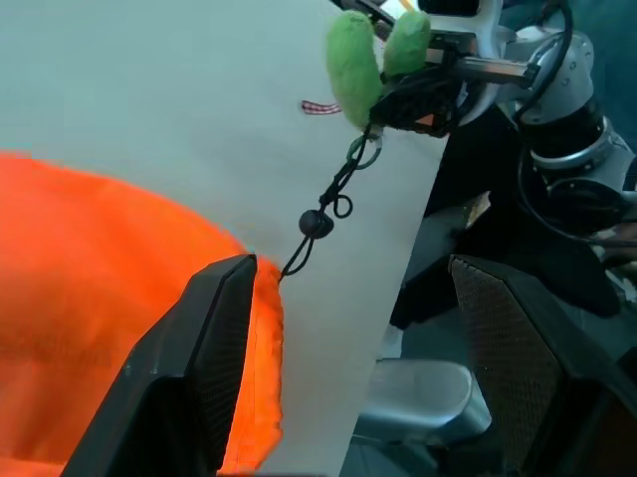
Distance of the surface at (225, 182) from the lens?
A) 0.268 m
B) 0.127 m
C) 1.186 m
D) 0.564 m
A

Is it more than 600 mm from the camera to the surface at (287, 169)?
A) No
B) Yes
A

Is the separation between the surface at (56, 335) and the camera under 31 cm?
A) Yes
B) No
A

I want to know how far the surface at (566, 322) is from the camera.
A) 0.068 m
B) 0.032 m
A

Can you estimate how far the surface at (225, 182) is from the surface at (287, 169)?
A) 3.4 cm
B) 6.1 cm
B

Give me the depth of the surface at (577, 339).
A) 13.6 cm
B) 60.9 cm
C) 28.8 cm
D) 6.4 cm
D

